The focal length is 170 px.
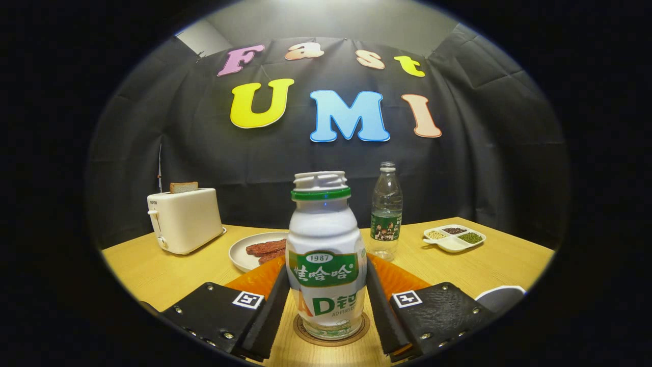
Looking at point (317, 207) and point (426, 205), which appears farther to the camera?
point (426, 205)

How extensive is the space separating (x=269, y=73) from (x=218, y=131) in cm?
42.5

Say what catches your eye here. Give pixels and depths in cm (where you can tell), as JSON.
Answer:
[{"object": "clear water bottle", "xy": [386, 211]}, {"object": "plate", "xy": [242, 253], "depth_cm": 25.8}, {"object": "toaster", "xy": [183, 219]}, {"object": "round coaster", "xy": [305, 334]}, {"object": "table", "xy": [153, 275]}]

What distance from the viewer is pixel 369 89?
657 millimetres

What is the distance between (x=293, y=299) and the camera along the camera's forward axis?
6.53 inches

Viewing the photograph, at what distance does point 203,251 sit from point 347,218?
338mm

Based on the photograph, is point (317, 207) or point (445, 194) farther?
point (445, 194)

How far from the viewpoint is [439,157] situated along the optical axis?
0.687 meters

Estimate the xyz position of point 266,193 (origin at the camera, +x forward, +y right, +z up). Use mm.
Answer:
(596, -240, -14)

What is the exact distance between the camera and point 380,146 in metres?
0.659

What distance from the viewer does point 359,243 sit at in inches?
4.19

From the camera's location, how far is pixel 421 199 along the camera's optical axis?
682mm

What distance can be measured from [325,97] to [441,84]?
2.455ft

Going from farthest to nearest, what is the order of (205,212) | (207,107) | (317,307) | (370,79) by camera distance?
(370,79), (207,107), (205,212), (317,307)

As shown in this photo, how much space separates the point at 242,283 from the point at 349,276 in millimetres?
72

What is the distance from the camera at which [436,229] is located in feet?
1.224

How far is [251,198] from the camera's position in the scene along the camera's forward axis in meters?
0.587

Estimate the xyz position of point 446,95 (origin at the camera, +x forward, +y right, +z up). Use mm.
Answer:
(636, 684, 639)
